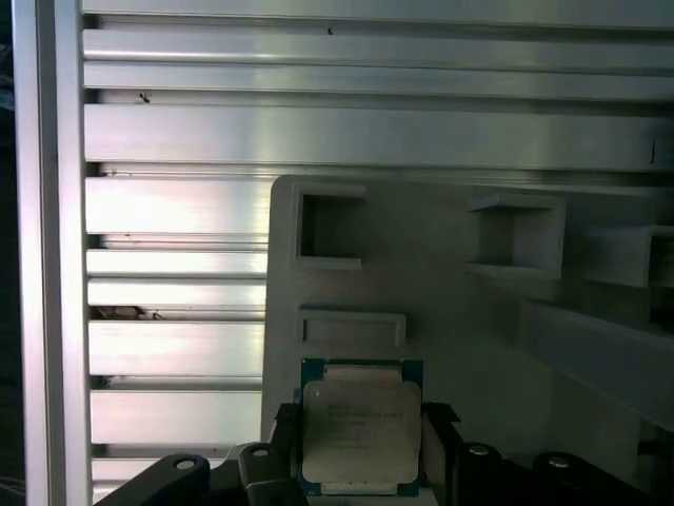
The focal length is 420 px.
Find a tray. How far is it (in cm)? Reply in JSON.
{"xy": [442, 296], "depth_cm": 23.0}
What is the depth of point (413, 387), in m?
0.151
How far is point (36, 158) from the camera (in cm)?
22.5
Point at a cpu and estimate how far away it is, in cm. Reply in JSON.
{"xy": [360, 432], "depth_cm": 15.0}
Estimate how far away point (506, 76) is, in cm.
23.2
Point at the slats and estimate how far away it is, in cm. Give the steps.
Position in the image: (170, 211)
Opposite edges: (86, 206), (267, 209)
Apparent span = √((267 − 86)² + (209 − 206)²) = 181 px
Actual span ≈ 10.0 cm
Depth = focal length × actual span ÷ apparent span = 420 × 10.0 ÷ 181 = 23.2 cm
